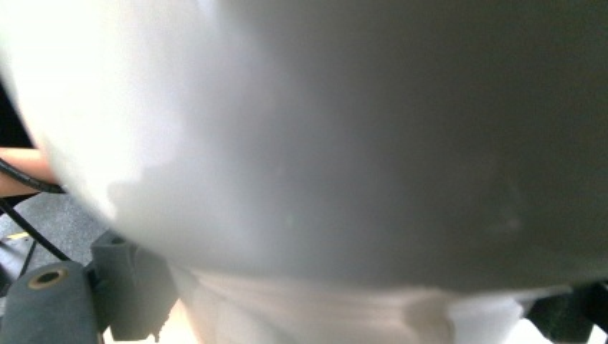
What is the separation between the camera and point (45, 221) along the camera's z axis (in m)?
1.392

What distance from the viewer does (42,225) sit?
137.3 centimetres

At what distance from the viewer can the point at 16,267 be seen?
1187 mm

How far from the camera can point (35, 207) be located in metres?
1.476

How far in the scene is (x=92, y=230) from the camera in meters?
1.333

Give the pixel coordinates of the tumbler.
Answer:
[323, 129]

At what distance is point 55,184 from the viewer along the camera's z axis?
385mm
